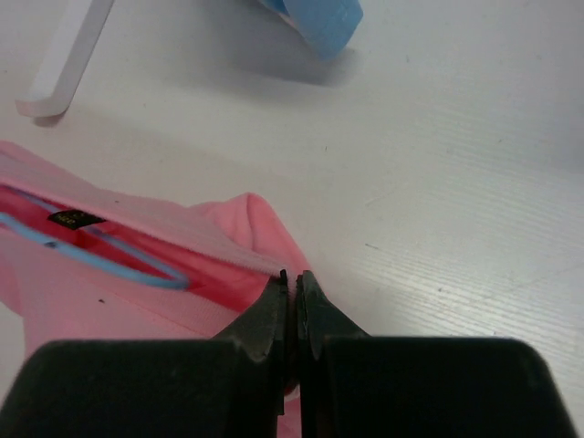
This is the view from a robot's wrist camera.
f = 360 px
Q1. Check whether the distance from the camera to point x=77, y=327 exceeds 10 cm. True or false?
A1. true

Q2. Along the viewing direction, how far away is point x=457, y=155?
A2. roughly 25.1 cm

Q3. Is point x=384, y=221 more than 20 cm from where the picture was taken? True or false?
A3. true

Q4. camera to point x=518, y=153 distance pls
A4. roughly 24.3 cm

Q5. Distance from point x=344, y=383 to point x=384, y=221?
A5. roughly 22.8 cm

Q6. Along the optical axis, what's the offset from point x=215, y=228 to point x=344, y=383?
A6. roughly -23.1 cm

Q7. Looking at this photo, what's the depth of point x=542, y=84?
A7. roughly 25.0 cm

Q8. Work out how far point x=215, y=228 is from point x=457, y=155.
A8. roughly 18.1 cm

